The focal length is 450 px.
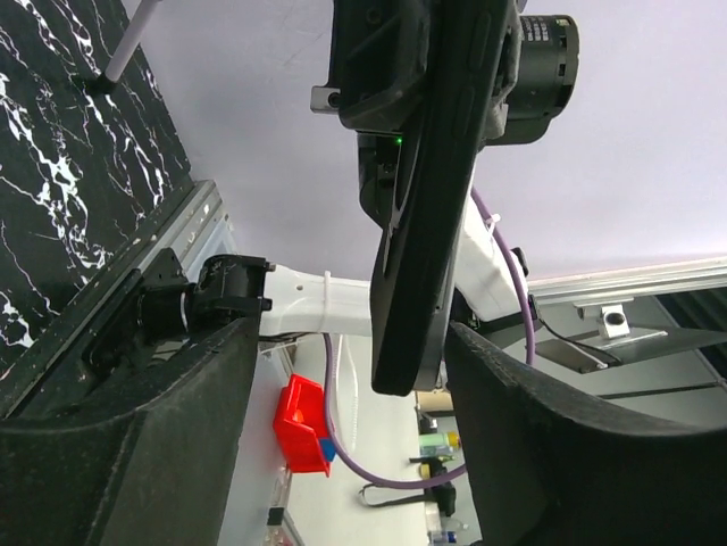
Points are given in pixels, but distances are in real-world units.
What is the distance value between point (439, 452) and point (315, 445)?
1.84m

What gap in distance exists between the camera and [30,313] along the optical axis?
0.35 meters

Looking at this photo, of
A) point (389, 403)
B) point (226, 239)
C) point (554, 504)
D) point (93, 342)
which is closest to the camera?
point (554, 504)

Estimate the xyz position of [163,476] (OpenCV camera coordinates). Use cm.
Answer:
(-3.4, 3.6, 7.9)

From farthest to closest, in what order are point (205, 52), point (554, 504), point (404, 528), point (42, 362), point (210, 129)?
point (404, 528) > point (210, 129) > point (205, 52) > point (42, 362) > point (554, 504)

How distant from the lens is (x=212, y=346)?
0.12 meters

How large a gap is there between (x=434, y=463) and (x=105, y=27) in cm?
239.4

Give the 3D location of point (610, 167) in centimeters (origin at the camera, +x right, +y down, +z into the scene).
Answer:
(38.1, -16.2, 65.8)

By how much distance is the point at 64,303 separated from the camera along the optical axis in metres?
0.39

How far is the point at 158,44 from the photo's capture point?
0.58 metres

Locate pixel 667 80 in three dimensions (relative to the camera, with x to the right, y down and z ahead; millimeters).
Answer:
(409, -257, 576)

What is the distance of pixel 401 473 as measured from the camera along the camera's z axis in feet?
7.76

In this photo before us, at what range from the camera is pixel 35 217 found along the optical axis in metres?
0.37

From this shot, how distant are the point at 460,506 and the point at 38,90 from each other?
2509 mm

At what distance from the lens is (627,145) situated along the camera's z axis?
0.63 metres

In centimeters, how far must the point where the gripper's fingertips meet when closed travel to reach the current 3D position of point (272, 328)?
32.5

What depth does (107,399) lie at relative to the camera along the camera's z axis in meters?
0.08

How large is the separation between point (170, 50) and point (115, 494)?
655mm

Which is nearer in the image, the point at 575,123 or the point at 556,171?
the point at 575,123

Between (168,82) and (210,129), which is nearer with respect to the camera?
(168,82)

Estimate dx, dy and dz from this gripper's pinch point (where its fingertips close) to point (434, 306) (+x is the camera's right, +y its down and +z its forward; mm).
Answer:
(23, -10, -30)

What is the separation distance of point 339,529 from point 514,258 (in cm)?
216.4

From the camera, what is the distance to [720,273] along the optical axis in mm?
737

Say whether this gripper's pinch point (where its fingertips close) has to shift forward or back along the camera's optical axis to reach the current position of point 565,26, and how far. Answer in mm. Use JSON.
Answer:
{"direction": "forward", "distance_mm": 95}

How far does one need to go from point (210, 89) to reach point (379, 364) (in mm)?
603

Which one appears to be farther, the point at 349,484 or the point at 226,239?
the point at 349,484

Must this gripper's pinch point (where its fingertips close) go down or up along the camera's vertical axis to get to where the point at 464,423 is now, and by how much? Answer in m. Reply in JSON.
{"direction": "down", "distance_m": 0.024}
